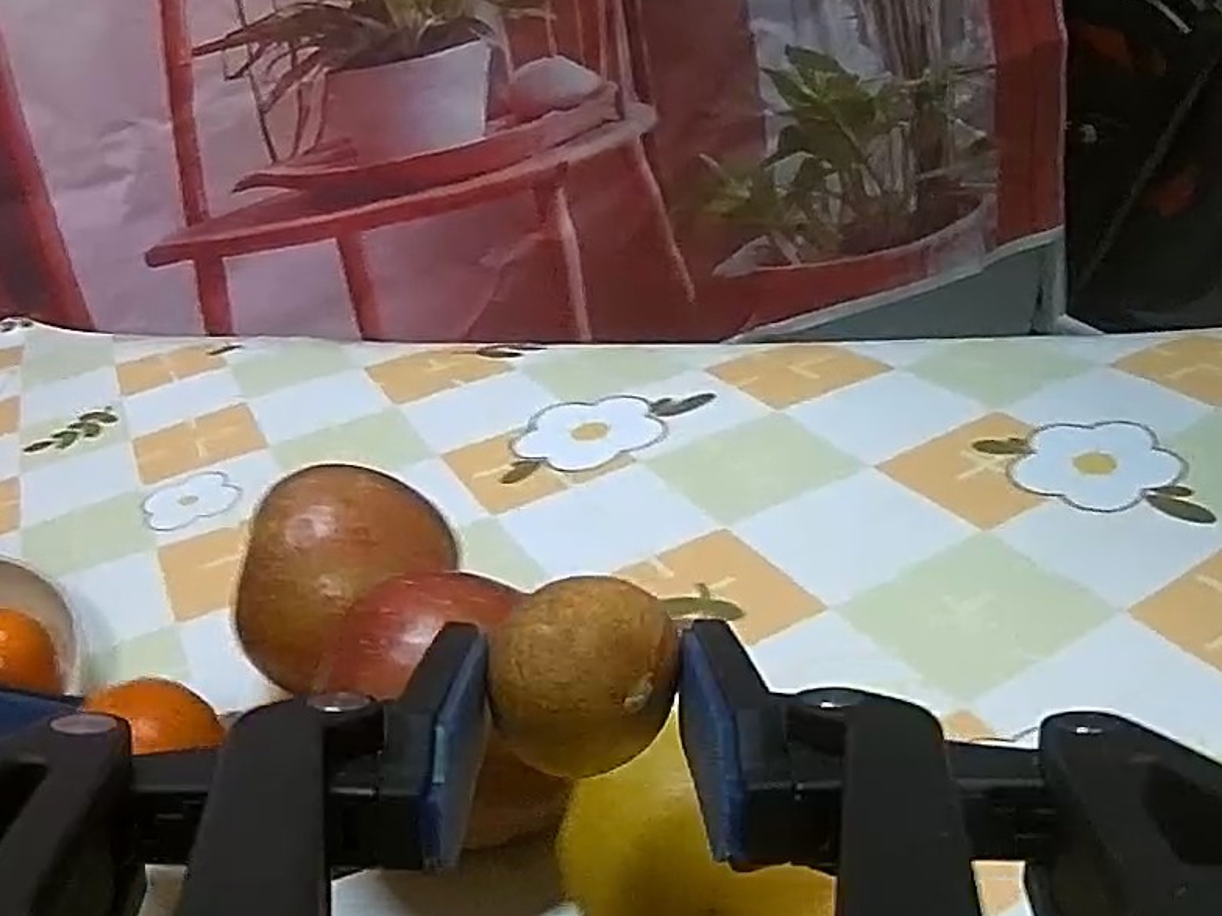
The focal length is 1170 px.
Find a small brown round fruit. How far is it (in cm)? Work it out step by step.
Location: (586, 653)
Edge pixels: (585, 576), (585, 776)
Span in the image = 776 - 576 = 200 px
Real span ≈ 2.5 cm
Distance = focal length * real span / span in the image = 1170 * 2.5 / 200 = 14.6 cm
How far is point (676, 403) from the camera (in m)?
0.437
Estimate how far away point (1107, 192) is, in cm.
126.8
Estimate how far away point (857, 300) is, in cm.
118.8
